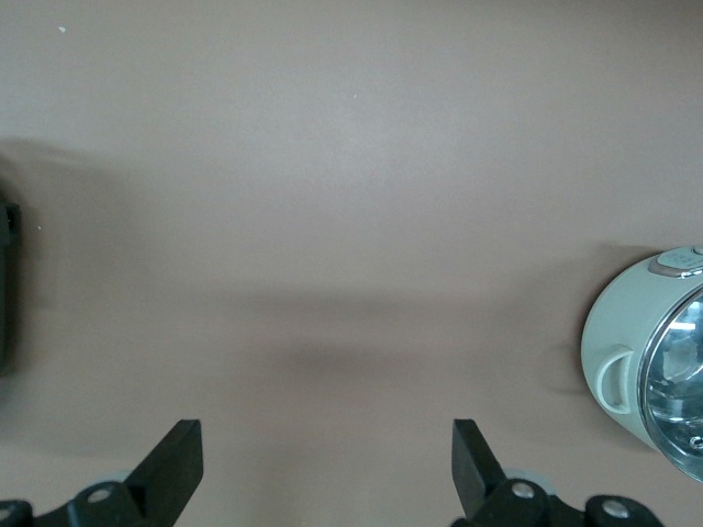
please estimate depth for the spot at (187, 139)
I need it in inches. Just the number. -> 20.9
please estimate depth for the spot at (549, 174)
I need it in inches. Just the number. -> 21.0
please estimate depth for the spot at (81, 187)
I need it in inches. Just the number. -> 21.3
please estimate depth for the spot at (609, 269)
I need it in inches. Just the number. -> 21.7
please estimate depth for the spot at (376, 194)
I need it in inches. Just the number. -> 21.2
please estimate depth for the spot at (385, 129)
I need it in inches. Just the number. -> 20.8
